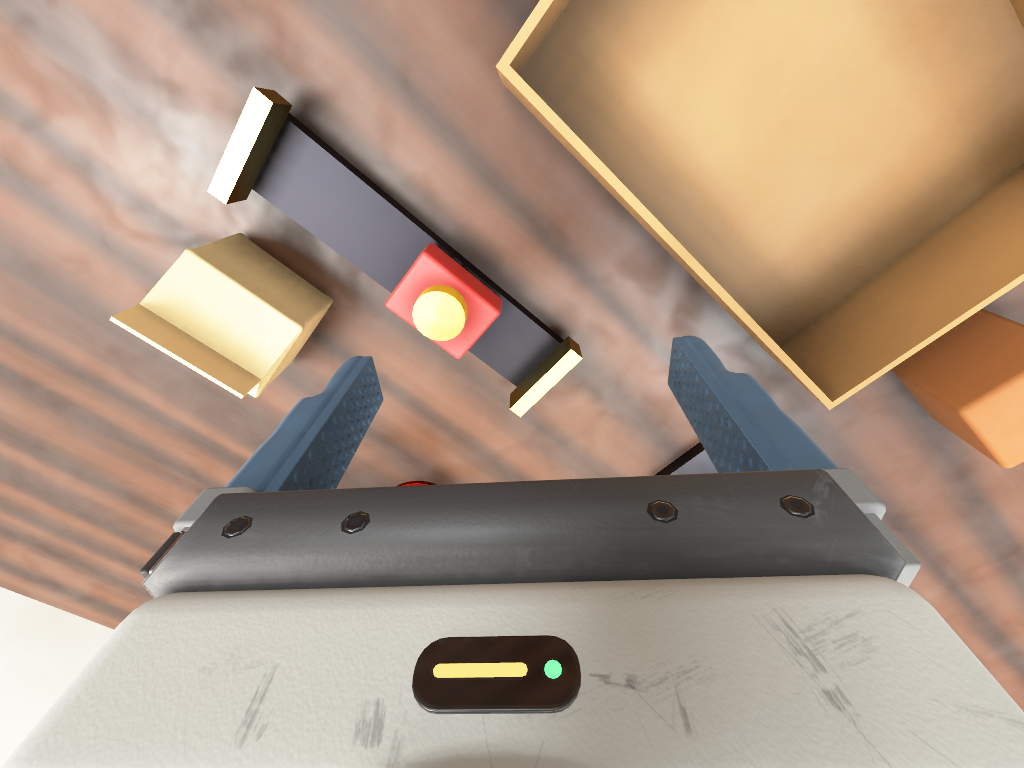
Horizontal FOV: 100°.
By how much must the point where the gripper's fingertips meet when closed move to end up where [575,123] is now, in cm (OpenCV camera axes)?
(2.4, -10.7, 2.2)

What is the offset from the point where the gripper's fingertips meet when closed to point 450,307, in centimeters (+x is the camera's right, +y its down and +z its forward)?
(-3.1, -2.8, 2.6)

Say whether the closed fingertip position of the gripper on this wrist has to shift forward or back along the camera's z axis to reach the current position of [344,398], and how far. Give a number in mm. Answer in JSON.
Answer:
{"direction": "back", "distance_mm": 27}

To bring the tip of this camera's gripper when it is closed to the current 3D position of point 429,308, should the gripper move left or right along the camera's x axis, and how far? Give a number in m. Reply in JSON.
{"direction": "left", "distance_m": 0.040}

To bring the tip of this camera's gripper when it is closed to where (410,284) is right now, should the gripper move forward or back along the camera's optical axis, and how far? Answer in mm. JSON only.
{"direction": "forward", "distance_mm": 33}

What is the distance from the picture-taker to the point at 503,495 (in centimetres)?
7.5

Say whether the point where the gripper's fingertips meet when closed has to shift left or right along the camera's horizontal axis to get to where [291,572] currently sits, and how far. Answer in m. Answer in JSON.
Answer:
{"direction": "left", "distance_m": 0.036}

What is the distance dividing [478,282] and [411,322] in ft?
0.125

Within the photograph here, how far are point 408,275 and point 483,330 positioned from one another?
42 millimetres

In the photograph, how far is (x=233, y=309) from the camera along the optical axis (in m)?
0.188

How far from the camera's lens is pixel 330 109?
0.620ft

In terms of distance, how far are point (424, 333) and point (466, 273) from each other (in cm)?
3.6

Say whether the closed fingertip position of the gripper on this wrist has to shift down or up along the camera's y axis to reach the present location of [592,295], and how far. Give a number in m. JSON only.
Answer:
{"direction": "up", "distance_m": 0.041}

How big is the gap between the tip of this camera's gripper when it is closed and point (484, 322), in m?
0.051

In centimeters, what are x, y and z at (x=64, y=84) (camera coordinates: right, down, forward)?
(-19.4, -13.0, 18.7)

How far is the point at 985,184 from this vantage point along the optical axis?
7.61 inches

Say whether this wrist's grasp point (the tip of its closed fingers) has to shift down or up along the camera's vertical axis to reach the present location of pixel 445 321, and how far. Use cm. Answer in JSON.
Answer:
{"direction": "up", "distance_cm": 2.2}

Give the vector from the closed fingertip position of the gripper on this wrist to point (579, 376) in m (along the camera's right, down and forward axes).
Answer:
(0.036, 0.001, 0.089)

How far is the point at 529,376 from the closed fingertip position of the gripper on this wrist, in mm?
77

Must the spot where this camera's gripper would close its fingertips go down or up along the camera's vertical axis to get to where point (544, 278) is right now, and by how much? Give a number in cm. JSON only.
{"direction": "up", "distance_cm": 5.0}
